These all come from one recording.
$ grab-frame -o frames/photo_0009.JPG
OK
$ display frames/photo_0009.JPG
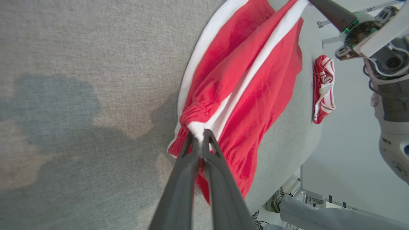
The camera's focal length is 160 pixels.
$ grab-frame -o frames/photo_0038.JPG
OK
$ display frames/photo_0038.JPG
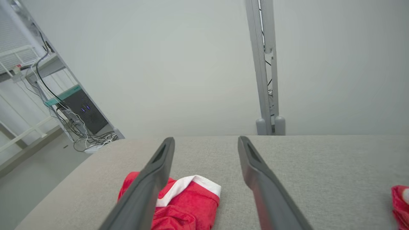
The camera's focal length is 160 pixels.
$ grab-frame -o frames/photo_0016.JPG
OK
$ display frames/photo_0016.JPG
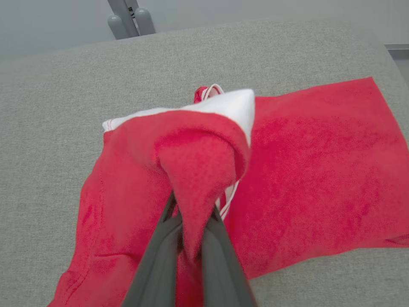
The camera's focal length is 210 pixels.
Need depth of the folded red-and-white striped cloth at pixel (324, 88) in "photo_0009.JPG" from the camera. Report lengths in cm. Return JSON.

{"result_cm": 43.7}

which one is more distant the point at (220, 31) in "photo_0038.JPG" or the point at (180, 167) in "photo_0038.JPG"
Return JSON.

{"result": "point at (220, 31) in \"photo_0038.JPG\""}

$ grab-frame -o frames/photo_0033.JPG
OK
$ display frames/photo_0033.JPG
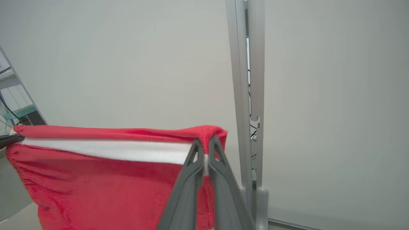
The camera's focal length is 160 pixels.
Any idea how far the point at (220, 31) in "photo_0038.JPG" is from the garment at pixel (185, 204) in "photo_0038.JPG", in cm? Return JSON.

{"result_cm": 52.2}

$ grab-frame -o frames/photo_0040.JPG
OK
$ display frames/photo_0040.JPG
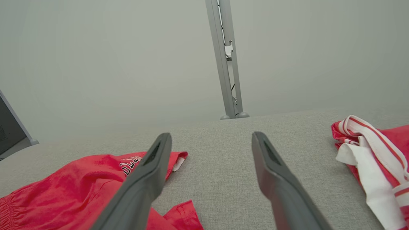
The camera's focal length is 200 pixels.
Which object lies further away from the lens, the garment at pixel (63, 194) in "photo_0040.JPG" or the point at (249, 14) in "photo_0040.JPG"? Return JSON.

{"result": "point at (249, 14) in \"photo_0040.JPG\""}

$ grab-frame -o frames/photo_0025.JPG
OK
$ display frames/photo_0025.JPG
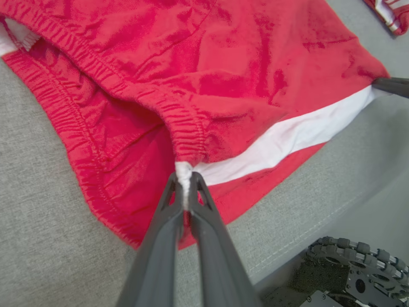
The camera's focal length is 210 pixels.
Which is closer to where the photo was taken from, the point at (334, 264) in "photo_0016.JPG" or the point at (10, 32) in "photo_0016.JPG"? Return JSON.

{"result": "point at (334, 264) in \"photo_0016.JPG\""}

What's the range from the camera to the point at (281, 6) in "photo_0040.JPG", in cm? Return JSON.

{"result_cm": 57.9}

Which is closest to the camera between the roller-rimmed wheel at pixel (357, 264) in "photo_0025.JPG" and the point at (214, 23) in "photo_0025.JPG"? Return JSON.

{"result": "point at (214, 23) in \"photo_0025.JPG\""}

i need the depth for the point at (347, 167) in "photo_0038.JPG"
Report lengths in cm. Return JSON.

{"result_cm": 27.4}

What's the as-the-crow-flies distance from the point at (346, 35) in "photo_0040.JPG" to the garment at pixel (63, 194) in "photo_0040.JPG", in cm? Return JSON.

{"result_cm": 78.8}

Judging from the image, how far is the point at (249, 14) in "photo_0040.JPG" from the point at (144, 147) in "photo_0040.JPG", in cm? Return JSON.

{"result_cm": 50.5}

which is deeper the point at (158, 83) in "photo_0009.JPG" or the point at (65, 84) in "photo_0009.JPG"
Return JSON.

{"result": "point at (158, 83) in \"photo_0009.JPG\""}

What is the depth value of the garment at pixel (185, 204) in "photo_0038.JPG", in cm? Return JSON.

{"result_cm": 25.2}

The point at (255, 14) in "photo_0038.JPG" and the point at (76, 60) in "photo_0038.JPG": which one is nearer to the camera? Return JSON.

{"result": "point at (255, 14) in \"photo_0038.JPG\""}

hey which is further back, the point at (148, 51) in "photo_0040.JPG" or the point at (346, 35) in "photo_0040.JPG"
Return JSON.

{"result": "point at (148, 51) in \"photo_0040.JPG\""}

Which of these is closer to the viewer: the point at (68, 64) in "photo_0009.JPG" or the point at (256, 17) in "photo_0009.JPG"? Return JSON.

{"result": "point at (68, 64) in \"photo_0009.JPG\""}

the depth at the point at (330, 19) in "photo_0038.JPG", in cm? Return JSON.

{"result_cm": 41.5}

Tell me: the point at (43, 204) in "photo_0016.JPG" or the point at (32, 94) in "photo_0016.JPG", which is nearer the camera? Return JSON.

{"result": "point at (43, 204) in \"photo_0016.JPG\""}

